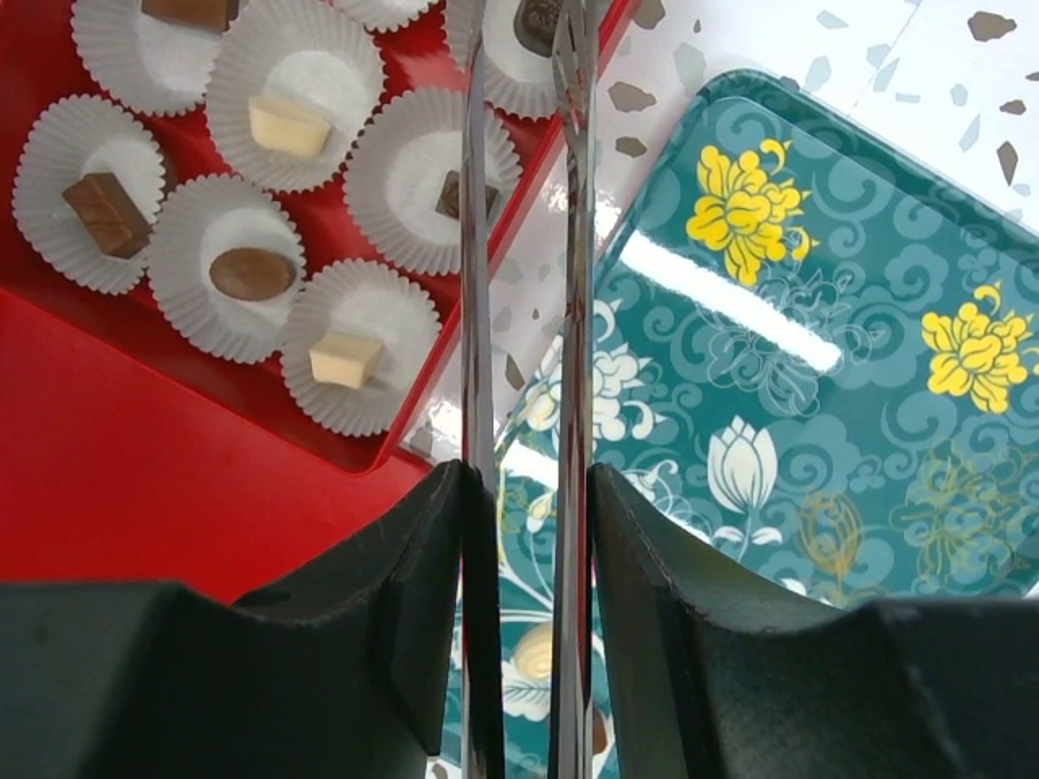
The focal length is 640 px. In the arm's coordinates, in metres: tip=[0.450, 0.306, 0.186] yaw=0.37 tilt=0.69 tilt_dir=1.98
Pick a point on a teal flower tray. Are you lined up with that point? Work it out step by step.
Teal flower tray: pixel (817, 348)
Where the gripper would land if it went straight down: (543, 374)
Error right in the picture ~ 0.129 m
Error up in the picture ~ 0.013 m
Picture right, in the arm's axes = (cos(yaw), sin(yaw)) = (cos(0.37), sin(0.37)) = (0.932, 0.362)
Picture up, in the arm's axes = (-sin(yaw), cos(yaw)) = (-0.362, 0.932)
Move = error right * picture right + error up * picture up = 0.129 * (0.932, 0.362) + 0.013 * (-0.362, 0.932) = (0.116, 0.059) m
Goal = tip + move = (0.450, 0.306) + (0.116, 0.059) = (0.566, 0.365) m
Distance to move = sqrt(0.116**2 + 0.059**2) = 0.130 m
Lined up (within 0.02 m)? 0.130 >= 0.02, so no
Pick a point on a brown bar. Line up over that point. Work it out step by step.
Brown bar: pixel (99, 198)
Where the gripper would land if it went straight down: (543, 374)
Error right in the picture ~ -0.201 m
Error up in the picture ~ 0.083 m
Picture right, in the arm's axes = (cos(yaw), sin(yaw)) = (cos(0.37), sin(0.37)) = (0.932, 0.362)
Picture up, in the arm's axes = (-sin(yaw), cos(yaw)) = (-0.362, 0.932)
Move = error right * picture right + error up * picture up = -0.201 * (0.932, 0.362) + 0.083 * (-0.362, 0.932) = (-0.217, 0.005) m
Goal = tip + move = (0.450, 0.306) + (-0.217, 0.005) = (0.233, 0.311) m
Distance to move = sqrt((-0.217)**2 + 0.005**2) = 0.217 m
Lined up before the move (within 0.02 m)? 0.217 >= 0.02, so no
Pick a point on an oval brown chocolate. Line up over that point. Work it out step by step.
Oval brown chocolate: pixel (250, 275)
Where the gripper would land if it went straight down: (543, 374)
Error right in the picture ~ -0.130 m
Error up in the picture ~ 0.048 m
Picture right, in the arm's axes = (cos(yaw), sin(yaw)) = (cos(0.37), sin(0.37)) = (0.932, 0.362)
Picture up, in the arm's axes = (-sin(yaw), cos(yaw)) = (-0.362, 0.932)
Move = error right * picture right + error up * picture up = -0.130 * (0.932, 0.362) + 0.048 * (-0.362, 0.932) = (-0.139, -0.002) m
Goal = tip + move = (0.450, 0.306) + (-0.139, -0.002) = (0.311, 0.304) m
Distance to move = sqrt((-0.139)**2 + (-0.002)**2) = 0.139 m
Lined up before the move (within 0.02 m)? 0.139 >= 0.02, so no
